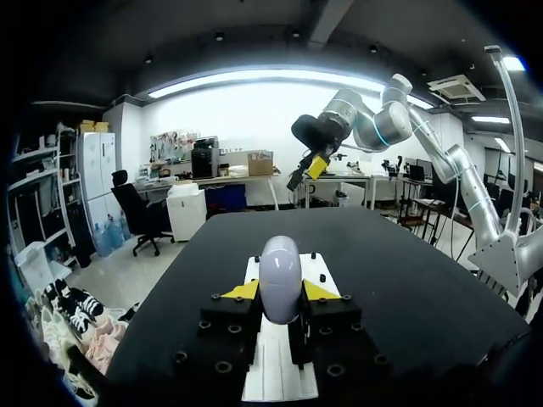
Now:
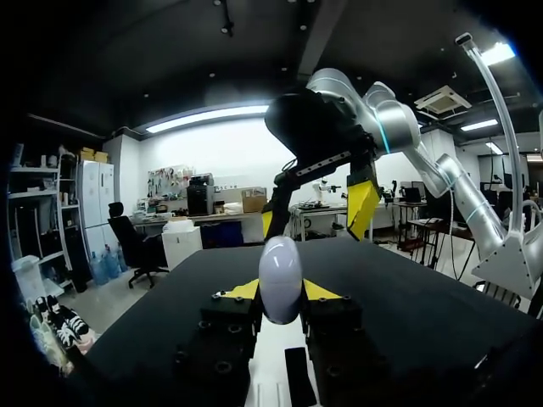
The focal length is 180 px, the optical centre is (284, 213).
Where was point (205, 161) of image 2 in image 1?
[210, 124]
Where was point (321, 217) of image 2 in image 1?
[326, 184]
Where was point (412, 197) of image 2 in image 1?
[416, 175]
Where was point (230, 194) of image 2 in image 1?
[235, 157]
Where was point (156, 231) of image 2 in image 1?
[160, 196]
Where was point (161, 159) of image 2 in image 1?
[164, 124]
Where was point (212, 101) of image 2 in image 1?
[219, 65]
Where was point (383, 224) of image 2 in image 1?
[385, 197]
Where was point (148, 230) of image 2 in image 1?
[150, 195]
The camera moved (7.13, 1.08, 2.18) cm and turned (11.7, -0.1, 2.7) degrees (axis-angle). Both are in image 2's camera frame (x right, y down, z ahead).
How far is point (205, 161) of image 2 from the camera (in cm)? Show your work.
Same point in image 1: (210, 124)
Lens distortion: too large to triangulate
Estimated depth ≈ 299.8 cm
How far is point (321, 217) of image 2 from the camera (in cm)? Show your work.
Same point in image 1: (326, 184)
Lens distortion: small
With the camera's turn undone = (326, 184) rotated by (-11.7, 0.1, -2.7) degrees = (325, 219)
Shift in x = 325 − 321 = 4 px, too small to triangulate
Estimated depth ≈ 323.2 cm
